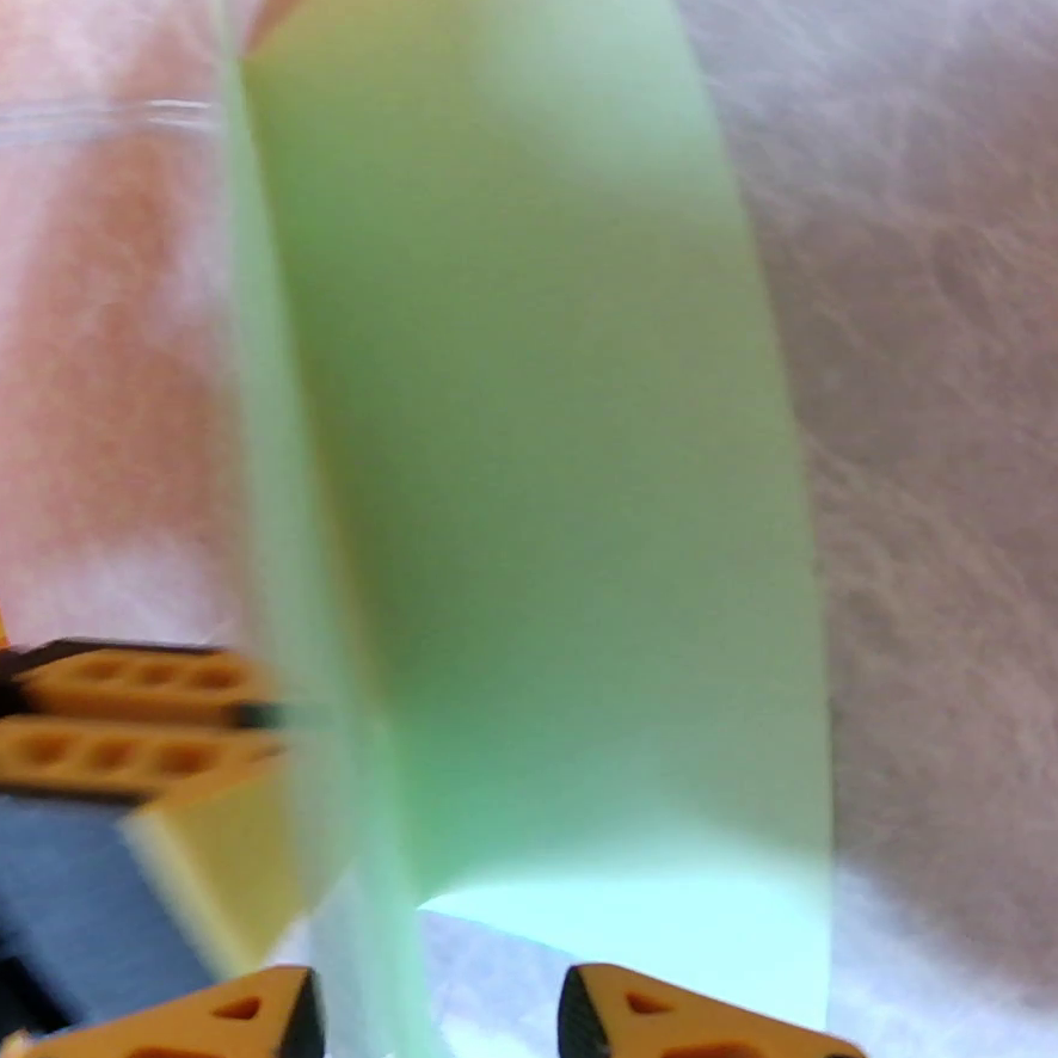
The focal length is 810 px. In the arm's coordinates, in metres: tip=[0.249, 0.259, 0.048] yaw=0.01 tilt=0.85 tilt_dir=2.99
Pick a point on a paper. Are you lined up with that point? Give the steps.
Paper: at (531, 456)
Going straight down, the gripper lands at: (649, 824)
Gap right in the image ~ -0.026 m
Gap up in the image ~ 0.053 m
Image right, in the arm's axes = (cos(yaw), sin(yaw)) = (cos(0.01), sin(0.01)) = (1.000, 0.010)
Image up, in the arm's axes = (-sin(yaw), cos(yaw)) = (-0.010, 1.000)
Move = gap right * image right + gap up * image up = -0.026 * (1.000, 0.010) + 0.053 * (-0.010, 1.000) = (-0.027, 0.053) m
New position = tip + move = (0.249, 0.259) + (-0.027, 0.053) = (0.222, 0.312) m
Length of the move = sqrt((-0.027)**2 + 0.053**2) = 0.059 m
Lined up (within 0.02 m)? 0.059 >= 0.02, so no
